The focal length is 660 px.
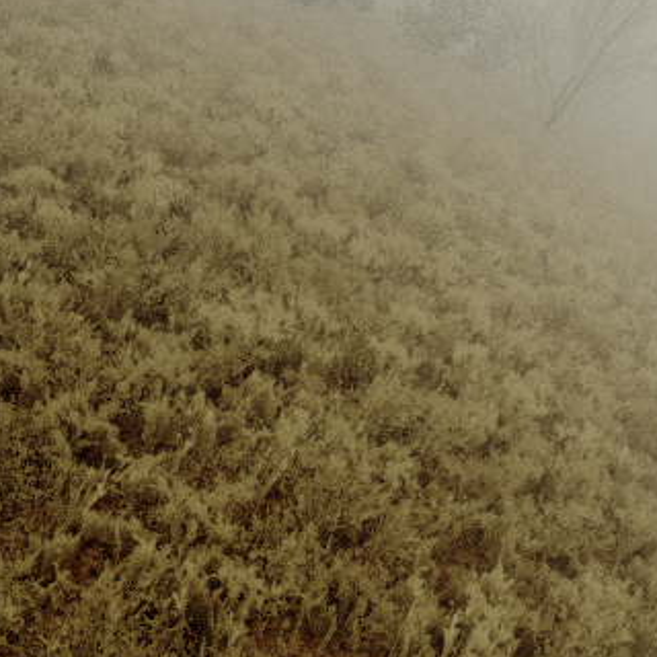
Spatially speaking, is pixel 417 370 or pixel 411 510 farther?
pixel 417 370

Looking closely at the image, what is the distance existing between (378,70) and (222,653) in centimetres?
1564

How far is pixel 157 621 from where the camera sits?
3.84 meters

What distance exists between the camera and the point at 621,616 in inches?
184

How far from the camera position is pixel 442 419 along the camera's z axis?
5.61 metres

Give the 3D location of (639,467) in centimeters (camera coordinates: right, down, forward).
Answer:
(311, 137, 638)

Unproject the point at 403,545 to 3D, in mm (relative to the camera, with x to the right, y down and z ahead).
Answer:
(559, 1437, 4763)

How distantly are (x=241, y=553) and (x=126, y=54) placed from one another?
9149 mm

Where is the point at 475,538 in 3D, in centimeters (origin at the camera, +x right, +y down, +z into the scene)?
(117, 159, 527)

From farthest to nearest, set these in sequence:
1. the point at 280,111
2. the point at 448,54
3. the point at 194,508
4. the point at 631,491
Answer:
the point at 448,54 > the point at 280,111 > the point at 631,491 > the point at 194,508

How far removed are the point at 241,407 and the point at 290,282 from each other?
75.7 inches

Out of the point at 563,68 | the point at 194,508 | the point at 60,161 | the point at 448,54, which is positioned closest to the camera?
the point at 194,508

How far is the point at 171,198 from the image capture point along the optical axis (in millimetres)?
7639

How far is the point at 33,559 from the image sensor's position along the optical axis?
423cm

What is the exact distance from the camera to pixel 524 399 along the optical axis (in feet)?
20.7

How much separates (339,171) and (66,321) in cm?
593

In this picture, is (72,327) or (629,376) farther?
(629,376)

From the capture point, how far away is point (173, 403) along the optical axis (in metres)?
5.29

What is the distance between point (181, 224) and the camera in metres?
7.11

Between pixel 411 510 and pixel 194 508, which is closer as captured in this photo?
pixel 194 508

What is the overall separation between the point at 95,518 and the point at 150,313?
2273 millimetres

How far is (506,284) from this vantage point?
881 cm

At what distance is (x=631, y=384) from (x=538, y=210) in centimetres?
513
